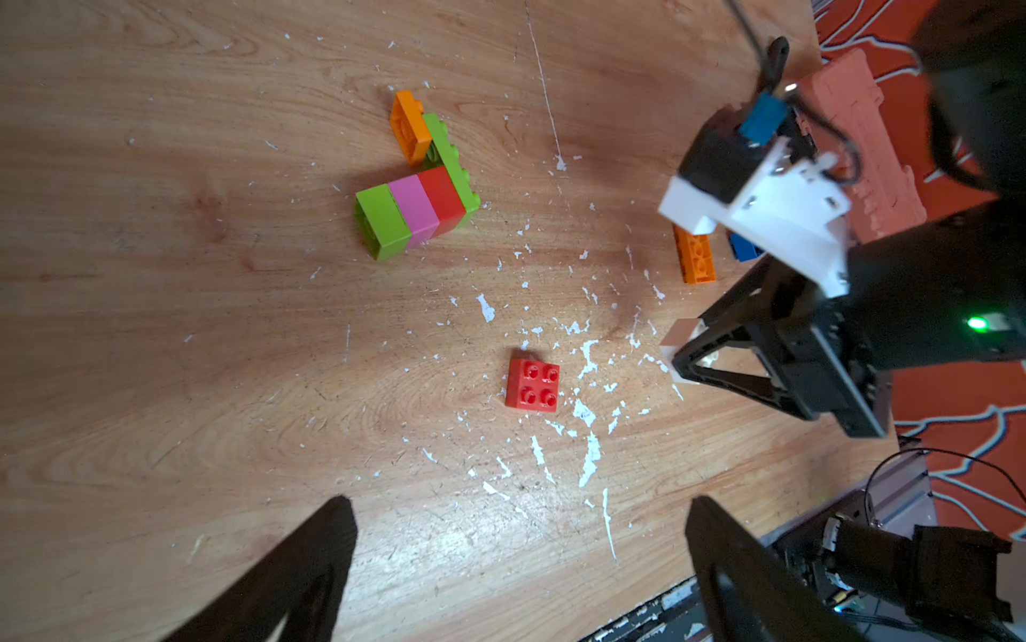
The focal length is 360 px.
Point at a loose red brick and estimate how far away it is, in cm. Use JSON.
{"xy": [531, 384], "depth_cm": 24.9}
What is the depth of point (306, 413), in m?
0.20
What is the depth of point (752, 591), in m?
0.07
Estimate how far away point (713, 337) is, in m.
0.22
